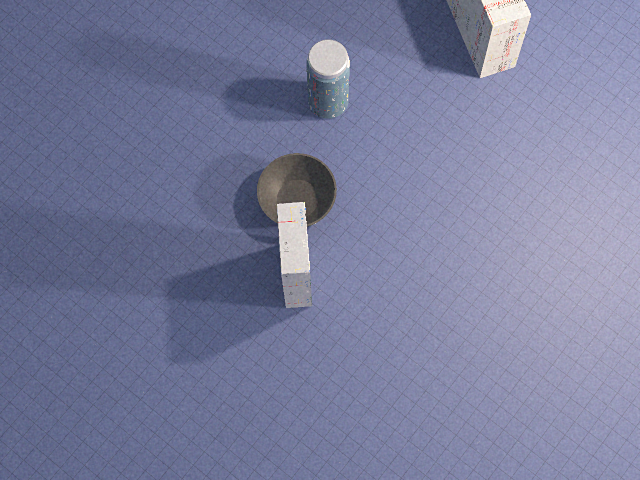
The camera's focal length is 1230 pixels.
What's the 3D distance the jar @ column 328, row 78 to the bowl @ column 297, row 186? roughly 0.18 meters
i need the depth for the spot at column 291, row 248 It's roughly 1.65 meters from the lens.
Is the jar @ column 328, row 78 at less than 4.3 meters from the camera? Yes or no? Yes
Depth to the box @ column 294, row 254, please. That's 1.65 meters.
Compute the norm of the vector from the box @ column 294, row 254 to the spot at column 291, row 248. It's about 0.01 meters.
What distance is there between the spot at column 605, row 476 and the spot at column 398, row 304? I'd say 0.38 meters.
